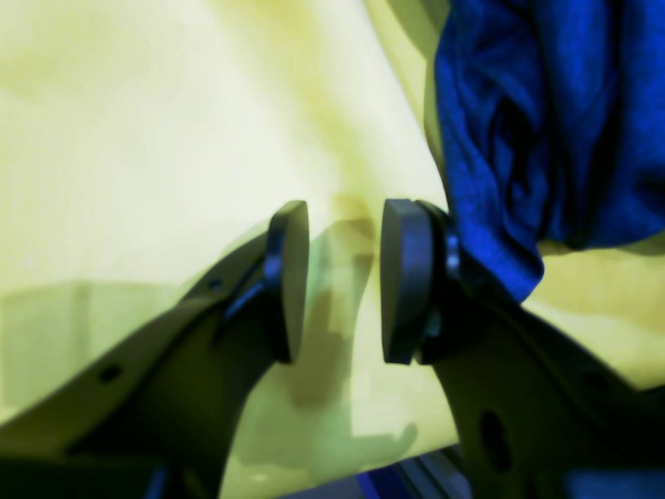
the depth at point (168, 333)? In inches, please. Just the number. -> 2.8
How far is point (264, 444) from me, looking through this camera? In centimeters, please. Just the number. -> 14.0
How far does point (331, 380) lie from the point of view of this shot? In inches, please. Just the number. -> 5.6
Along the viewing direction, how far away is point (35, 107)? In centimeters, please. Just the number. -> 11.5
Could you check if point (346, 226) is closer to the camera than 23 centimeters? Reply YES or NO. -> YES
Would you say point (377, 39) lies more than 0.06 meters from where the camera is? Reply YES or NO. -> YES
